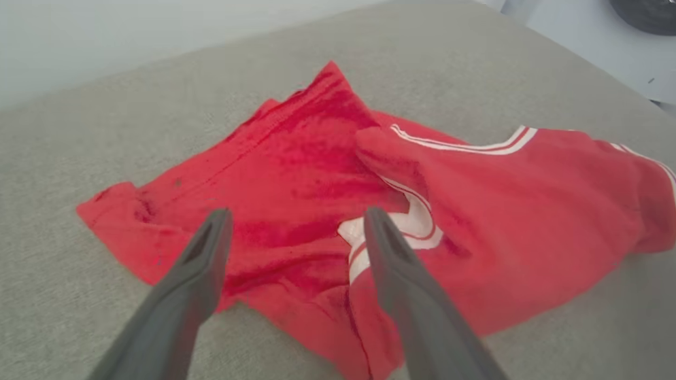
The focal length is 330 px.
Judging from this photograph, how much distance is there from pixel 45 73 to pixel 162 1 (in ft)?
0.61

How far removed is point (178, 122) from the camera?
278mm

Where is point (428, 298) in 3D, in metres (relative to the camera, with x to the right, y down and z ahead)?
(0.019, 0.024, 0.074)

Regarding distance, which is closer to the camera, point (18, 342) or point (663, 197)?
point (18, 342)

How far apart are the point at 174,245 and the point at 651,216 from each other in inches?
13.58

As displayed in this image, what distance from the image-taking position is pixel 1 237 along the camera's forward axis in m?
0.19

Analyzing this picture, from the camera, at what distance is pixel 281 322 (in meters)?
0.17

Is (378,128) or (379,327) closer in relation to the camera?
(379,327)

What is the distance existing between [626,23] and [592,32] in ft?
0.27

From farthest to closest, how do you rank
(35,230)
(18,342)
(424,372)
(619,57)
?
(619,57)
(35,230)
(18,342)
(424,372)

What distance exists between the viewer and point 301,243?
0.705 ft

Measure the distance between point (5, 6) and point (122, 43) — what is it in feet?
0.43

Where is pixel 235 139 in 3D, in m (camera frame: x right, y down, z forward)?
(-0.082, -0.041, 0.260)

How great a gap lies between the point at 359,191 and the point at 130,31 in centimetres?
42.7

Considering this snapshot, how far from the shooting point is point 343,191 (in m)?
0.24

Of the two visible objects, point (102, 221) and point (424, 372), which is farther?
point (102, 221)

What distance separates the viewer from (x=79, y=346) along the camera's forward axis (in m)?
0.16

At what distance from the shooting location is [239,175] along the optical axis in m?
0.24

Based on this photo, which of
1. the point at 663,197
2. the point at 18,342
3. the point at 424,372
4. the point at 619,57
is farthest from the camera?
the point at 619,57

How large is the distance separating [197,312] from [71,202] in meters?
0.21

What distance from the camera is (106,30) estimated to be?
1.371ft

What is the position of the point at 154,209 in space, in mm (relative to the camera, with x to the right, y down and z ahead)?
(-122, 13, 210)

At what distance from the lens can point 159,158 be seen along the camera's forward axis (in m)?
0.25
